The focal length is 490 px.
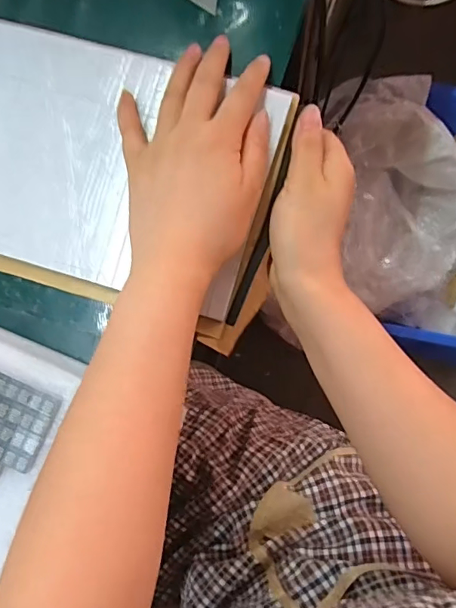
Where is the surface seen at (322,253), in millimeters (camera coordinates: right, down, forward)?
(57, -29, 302)

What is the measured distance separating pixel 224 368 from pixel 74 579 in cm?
68.3

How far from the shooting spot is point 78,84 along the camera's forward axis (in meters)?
0.34

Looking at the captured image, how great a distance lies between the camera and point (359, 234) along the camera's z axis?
0.77 metres

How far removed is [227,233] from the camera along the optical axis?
29.3cm

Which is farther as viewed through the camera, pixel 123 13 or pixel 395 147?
pixel 395 147

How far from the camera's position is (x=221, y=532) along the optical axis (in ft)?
1.29

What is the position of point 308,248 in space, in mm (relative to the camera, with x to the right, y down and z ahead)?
(48, -32, 301)

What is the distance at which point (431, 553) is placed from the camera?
0.920ft

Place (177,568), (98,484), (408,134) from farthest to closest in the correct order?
(408,134)
(177,568)
(98,484)

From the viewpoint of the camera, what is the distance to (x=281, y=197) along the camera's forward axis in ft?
1.04

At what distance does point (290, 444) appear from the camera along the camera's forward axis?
0.43 metres

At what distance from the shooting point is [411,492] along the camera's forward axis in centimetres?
28.2

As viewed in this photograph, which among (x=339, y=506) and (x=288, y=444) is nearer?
(x=339, y=506)

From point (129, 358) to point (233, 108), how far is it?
16.3cm

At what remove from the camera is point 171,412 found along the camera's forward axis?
0.25 m

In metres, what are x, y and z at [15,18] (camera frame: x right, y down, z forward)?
(-0.146, -0.193, 0.354)

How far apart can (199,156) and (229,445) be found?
0.844 ft

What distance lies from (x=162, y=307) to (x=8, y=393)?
0.375 ft

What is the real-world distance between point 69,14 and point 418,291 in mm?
596

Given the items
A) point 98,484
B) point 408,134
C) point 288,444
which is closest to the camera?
point 98,484

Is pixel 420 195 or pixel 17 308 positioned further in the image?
pixel 420 195

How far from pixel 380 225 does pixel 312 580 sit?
1.857ft
